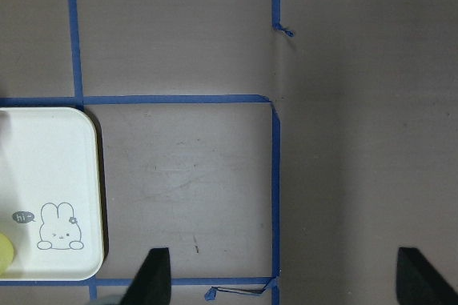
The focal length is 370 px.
Prompt: the rabbit drawing how wide
Response: 4.8cm, roughly.

